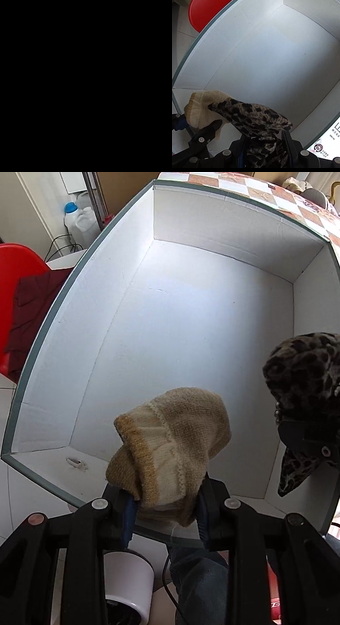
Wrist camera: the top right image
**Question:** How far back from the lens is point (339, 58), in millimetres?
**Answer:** Around 169mm

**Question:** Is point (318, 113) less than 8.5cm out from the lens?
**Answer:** No

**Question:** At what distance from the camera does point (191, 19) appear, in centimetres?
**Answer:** Around 43.2cm

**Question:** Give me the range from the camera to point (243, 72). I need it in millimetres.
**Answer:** Around 223mm

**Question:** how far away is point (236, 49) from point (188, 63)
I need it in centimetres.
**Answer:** Around 10.7cm

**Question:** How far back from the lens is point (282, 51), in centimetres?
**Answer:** Around 20.5cm

